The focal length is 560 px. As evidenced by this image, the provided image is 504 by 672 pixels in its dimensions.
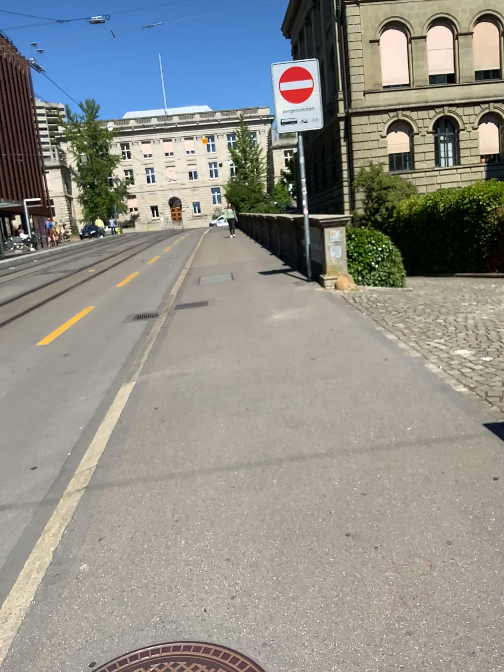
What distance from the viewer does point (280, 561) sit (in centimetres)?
221

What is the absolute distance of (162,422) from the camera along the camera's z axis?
3.80 meters

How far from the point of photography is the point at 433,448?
3.04 m

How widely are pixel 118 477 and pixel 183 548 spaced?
84cm

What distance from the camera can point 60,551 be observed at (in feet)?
8.16

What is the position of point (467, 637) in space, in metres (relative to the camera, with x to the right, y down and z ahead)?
(0.67, 0.94, 1.75)

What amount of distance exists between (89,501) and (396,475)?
5.09ft

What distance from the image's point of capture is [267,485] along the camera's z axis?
2807 millimetres

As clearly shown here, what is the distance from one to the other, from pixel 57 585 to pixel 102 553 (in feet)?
0.72

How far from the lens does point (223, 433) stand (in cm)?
353

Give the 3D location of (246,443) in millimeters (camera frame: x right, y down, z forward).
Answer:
(-37, 648, 3328)

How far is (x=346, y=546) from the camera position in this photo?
7.40 feet

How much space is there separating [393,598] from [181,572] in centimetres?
82

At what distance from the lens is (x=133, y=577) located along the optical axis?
87.8 inches

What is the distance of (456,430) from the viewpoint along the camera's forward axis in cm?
323

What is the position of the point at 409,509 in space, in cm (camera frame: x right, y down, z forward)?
(68, 77, 246)
